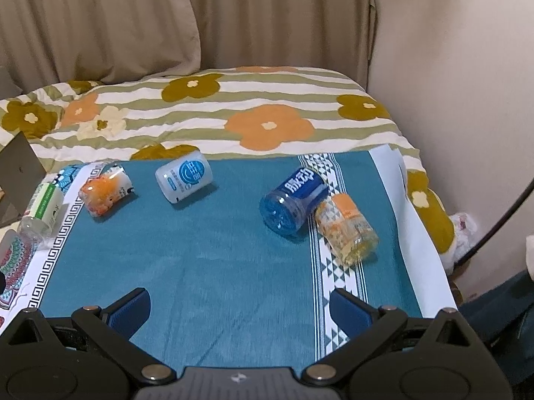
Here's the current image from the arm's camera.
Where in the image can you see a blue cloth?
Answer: [218, 264]
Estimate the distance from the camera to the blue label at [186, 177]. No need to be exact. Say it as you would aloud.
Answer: Sixteen inches
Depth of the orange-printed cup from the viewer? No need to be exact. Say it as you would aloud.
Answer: Sixteen inches
